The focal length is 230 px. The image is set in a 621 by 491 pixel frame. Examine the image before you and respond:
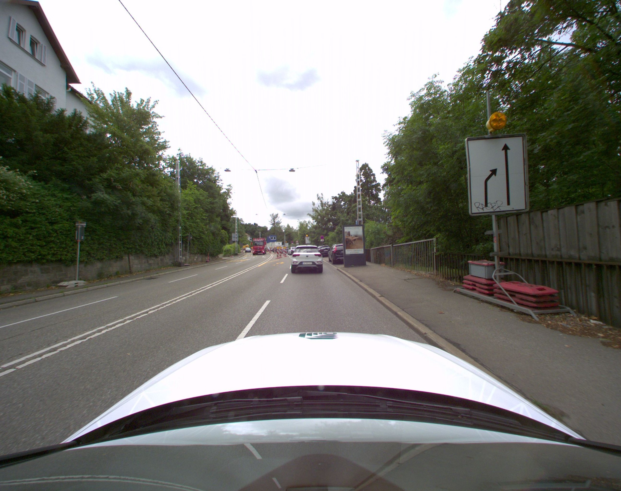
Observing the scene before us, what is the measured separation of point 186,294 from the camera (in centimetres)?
783

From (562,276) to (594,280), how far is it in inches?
19.0

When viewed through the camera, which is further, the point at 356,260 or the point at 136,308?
the point at 356,260

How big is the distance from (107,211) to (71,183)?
301 centimetres

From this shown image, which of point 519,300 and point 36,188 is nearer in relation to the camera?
point 519,300

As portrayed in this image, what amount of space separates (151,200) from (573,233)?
59.7 feet

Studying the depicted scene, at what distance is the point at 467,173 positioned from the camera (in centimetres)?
489

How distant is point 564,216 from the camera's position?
4.18m

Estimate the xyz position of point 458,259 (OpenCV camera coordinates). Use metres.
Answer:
(4.43, 0.46, 7.18)

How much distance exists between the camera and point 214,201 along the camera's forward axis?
27081mm

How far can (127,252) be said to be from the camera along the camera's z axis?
14.7 m

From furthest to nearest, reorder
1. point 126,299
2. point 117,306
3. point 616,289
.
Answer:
point 126,299 → point 117,306 → point 616,289

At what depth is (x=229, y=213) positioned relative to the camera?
63.4 meters

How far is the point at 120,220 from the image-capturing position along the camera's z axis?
13352mm

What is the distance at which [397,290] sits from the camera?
6849 mm

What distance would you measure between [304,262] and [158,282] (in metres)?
7.50

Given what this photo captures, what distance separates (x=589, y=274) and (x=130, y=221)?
1856 centimetres

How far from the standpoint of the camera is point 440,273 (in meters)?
8.12

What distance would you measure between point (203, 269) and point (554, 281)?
19.5 m

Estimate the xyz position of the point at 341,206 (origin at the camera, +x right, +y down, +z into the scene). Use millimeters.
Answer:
(5545, -7561, 47792)

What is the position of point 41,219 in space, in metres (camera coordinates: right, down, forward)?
(-11.26, -0.98, 9.59)

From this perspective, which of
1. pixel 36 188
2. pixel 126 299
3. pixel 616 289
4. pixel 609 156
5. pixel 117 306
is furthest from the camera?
pixel 36 188
